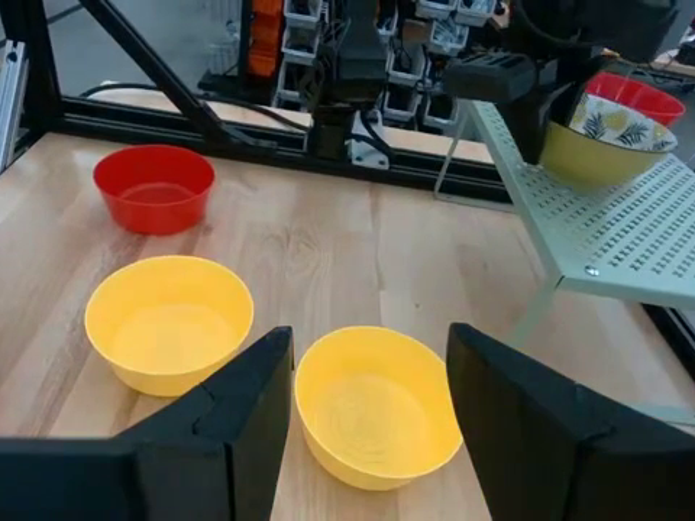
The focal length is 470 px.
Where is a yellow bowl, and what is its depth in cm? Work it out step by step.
Pixel: (168, 316)
Opposite edges: (112, 363), (230, 269)
Apparent span = √((230 - 112)² + (363 - 269)²) = 151 px
Real span ≈ 11.4 cm
Depth = focal length · real span / apparent span = 470 · 11.4 / 151 = 35.5 cm
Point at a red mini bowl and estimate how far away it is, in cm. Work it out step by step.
Pixel: (152, 178)
Opposite edges: (99, 189), (209, 189)
Apparent span = 209 - 99 = 110 px
Real span ≈ 11.1 cm
Depth = focal length · real span / apparent span = 470 · 11.1 / 110 = 47.4 cm
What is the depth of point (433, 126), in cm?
217.2
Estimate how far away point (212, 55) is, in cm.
260.4
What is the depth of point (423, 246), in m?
0.533
